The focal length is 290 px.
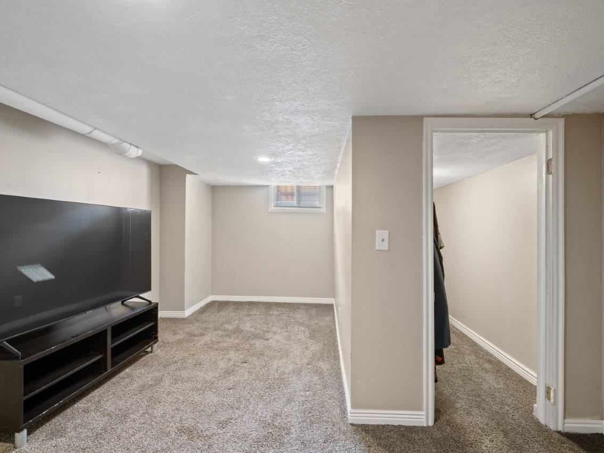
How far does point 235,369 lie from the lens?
8.82ft

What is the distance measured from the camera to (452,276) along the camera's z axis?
12.8ft

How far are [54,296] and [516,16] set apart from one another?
3.03 m

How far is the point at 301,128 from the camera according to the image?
215 centimetres

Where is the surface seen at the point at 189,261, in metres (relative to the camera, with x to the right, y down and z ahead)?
(-1.69, 0.52, 4.40)

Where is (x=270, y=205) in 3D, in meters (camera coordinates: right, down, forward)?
(-0.57, -0.39, 5.22)

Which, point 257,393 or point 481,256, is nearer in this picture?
point 257,393

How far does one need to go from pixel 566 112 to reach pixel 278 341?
10.8ft

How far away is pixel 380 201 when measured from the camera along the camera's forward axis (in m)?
1.92

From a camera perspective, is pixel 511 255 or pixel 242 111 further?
pixel 511 255

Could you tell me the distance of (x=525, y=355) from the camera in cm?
250

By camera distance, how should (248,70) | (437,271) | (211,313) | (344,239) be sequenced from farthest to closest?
(211,313) → (344,239) → (437,271) → (248,70)

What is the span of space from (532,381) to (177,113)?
3511mm

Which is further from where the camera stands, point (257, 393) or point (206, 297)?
point (206, 297)

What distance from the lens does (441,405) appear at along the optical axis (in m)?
2.11

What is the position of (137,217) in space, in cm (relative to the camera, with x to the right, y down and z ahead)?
(-169, -9, 302)

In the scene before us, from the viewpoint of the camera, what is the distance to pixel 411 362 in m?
1.89

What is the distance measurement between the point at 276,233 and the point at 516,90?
413 cm

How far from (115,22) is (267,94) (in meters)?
0.73

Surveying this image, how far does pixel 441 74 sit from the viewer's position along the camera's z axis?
1.37 m

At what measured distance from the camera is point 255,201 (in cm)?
523

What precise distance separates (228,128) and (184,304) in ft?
9.95

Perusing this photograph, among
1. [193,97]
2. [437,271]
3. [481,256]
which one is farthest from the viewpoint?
[481,256]
